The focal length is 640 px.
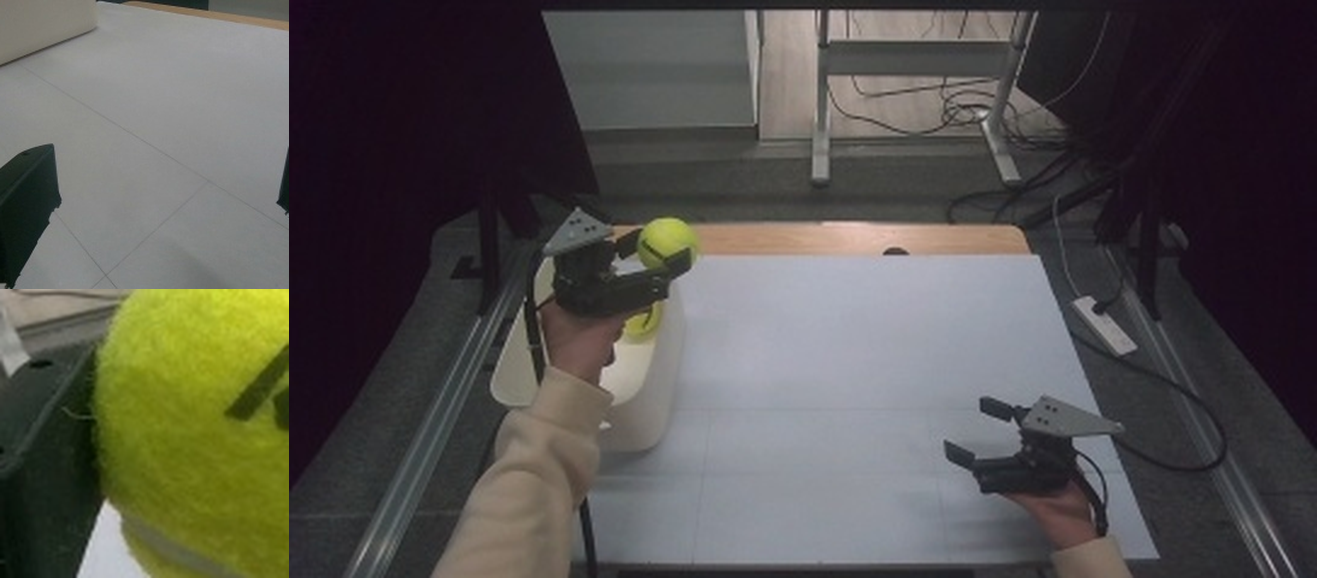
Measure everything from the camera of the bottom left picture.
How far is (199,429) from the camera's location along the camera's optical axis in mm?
67

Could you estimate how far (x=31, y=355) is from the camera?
1826mm

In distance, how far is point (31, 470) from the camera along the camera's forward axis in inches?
3.02

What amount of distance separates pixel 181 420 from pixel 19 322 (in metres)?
1.938

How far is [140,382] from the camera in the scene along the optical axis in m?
0.073

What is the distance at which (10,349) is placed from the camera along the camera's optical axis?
175.8 centimetres

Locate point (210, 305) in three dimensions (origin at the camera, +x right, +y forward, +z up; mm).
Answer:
(7, 67, 13)

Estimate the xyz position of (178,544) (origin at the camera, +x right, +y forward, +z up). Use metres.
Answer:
(0.004, 0.074, -0.013)

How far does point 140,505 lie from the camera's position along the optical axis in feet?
0.251

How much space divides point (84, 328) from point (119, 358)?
1.885m

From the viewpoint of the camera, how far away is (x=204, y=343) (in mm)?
66

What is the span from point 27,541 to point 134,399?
21 millimetres

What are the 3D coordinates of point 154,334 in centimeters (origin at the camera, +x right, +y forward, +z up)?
(0.1, 7.2, 1.1)

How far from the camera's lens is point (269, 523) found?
66 millimetres

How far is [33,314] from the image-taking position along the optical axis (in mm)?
1990
